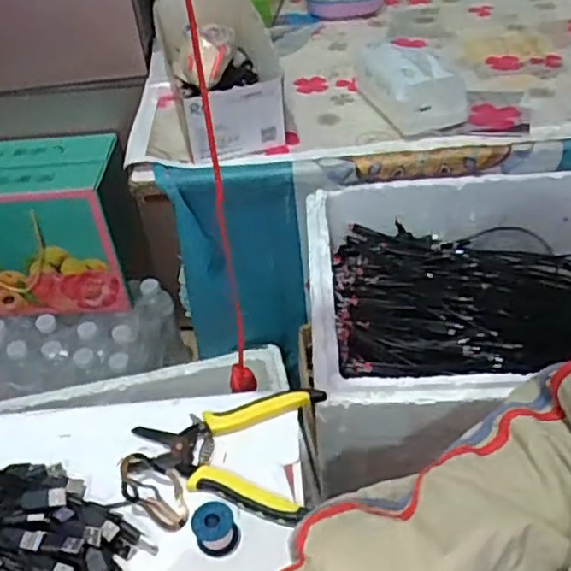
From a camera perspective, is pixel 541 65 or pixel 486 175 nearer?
pixel 486 175

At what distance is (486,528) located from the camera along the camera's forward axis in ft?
1.071

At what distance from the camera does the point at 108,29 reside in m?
0.961

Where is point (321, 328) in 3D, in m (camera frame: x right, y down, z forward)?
(0.035, 0.042, 0.662)

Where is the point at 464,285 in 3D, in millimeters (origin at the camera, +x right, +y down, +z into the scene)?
(193, 1, 735)

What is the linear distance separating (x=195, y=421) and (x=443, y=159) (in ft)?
1.481

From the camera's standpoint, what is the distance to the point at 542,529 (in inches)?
13.39

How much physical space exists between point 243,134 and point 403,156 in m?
0.192

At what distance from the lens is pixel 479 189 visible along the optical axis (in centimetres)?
83.1

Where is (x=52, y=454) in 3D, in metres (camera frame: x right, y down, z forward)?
(-0.195, 0.141, 0.555)

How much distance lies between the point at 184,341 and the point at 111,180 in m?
0.372

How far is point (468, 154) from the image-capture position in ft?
2.679

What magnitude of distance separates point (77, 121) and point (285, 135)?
383mm

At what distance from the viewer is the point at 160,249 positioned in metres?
1.097

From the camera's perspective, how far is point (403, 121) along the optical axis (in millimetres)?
824

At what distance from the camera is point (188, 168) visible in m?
0.814

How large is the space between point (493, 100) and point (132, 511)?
26.64 inches

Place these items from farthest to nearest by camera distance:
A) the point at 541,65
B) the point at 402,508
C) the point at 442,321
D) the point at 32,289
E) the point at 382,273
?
the point at 32,289
the point at 541,65
the point at 382,273
the point at 442,321
the point at 402,508

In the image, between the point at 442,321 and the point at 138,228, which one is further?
the point at 138,228

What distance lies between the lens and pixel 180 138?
85.8cm

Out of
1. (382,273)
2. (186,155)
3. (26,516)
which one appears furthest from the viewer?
(186,155)

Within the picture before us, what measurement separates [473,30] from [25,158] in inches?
27.89

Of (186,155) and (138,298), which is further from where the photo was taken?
(138,298)
